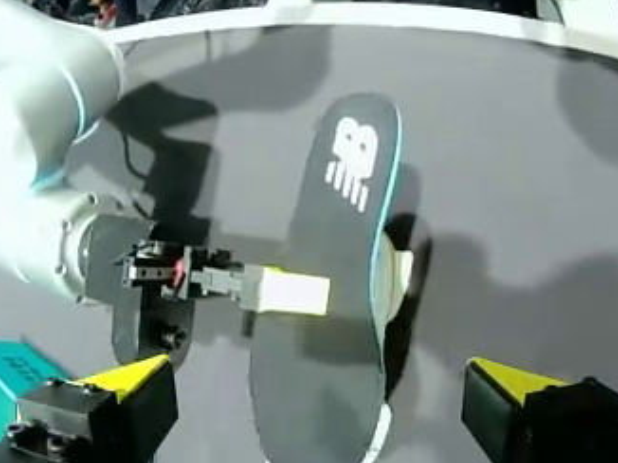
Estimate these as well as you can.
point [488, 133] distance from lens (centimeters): 41.4
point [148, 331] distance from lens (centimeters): 25.3
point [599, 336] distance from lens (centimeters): 33.0
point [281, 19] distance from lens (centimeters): 54.9
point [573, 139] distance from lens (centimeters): 37.9
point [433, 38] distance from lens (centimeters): 46.1
